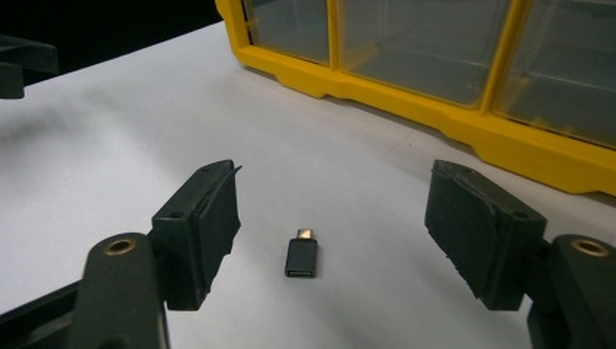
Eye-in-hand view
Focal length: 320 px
- What distance separates the surface at column 346, row 247 from the camera?
A. 8.6 cm B. 16.3 cm
- B
- Along the viewing direction, how far away is the surface at column 420, row 310?
A. 4.9 cm B. 13.5 cm C. 3.0 cm D. 8.1 cm
- B
- The surface at column 199, row 213 is how far from the camera?
A. 7.4 cm B. 18.9 cm C. 11.8 cm D. 4.6 cm
- A
- Tell me which of the surface at column 111, row 165 and the surface at column 301, row 255 sits nearer to the lens.
A. the surface at column 111, row 165 B. the surface at column 301, row 255
- B
- Give the depth of the surface at column 28, row 192 relative to the camera.
A. 22.1 cm B. 34.5 cm
- A
